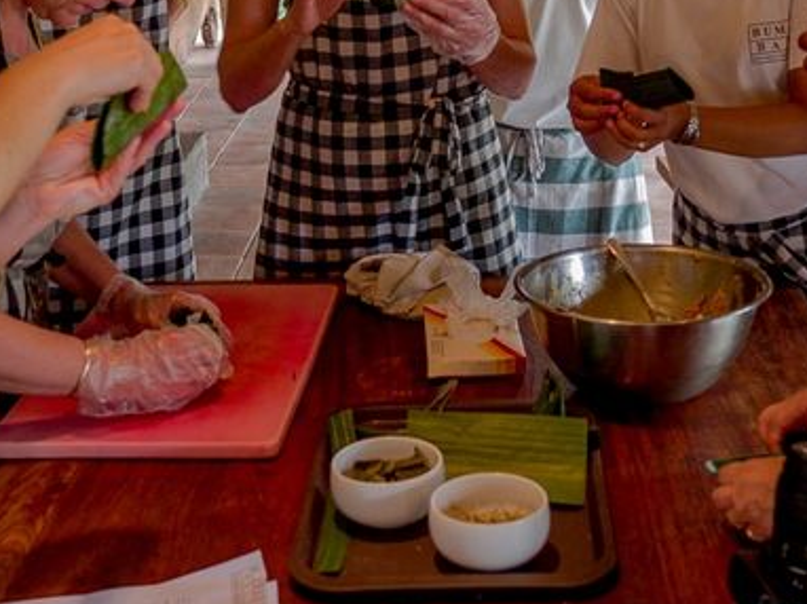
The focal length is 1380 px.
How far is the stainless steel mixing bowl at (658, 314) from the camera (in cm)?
163.5
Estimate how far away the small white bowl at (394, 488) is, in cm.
139.5
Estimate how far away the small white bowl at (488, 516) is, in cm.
131.2
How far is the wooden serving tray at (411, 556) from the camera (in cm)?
132.8
